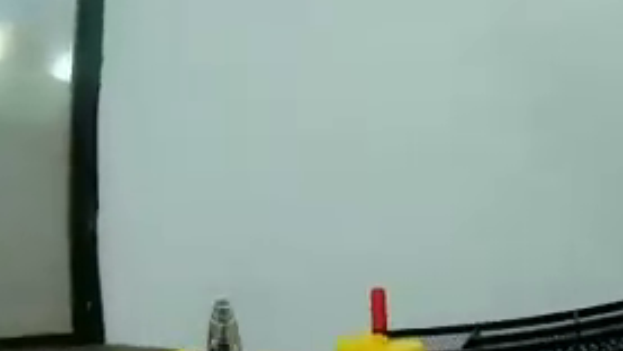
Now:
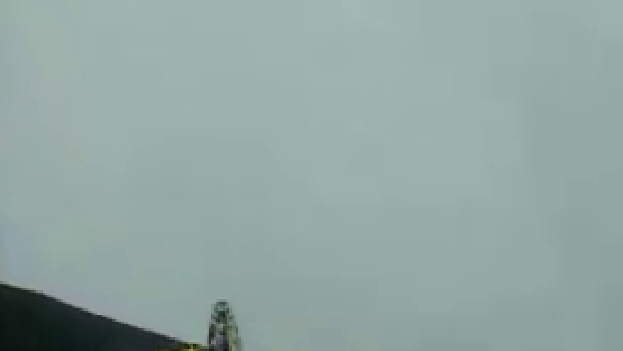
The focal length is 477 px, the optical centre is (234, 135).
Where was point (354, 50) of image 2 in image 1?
[441, 116]
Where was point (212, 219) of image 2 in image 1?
[338, 260]
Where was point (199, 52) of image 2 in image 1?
[318, 130]
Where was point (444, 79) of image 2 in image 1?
[508, 129]
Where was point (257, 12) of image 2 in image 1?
[364, 95]
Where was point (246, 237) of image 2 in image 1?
[367, 270]
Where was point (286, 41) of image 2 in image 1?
[389, 115]
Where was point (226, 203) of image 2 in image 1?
[349, 246]
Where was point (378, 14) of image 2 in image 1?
[456, 88]
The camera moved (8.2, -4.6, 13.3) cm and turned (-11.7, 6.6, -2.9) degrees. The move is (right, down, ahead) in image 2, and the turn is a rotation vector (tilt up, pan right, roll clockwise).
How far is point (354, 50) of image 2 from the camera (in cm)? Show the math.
Same point in image 1: (441, 116)
Lens distortion: too large to triangulate
Depth: about 41.4 cm
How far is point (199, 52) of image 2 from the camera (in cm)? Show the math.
Same point in image 1: (318, 130)
Lens distortion: small
With the camera's turn undone = (318, 130) rotated by (11.7, -6.6, 2.9) degrees = (266, 35)
Parallax in x = 266 - 199 = 67 px
Pixels from centre = 266 - 234 = 32 px
Depth = (focal length * move right - pixels from centre * move ahead) / parallax = (477 * 8.2 - 32 * 13.3) / 67 = (3911.4 - 425.6) / 67 = 3485.8 / 67 = 52.0 cm
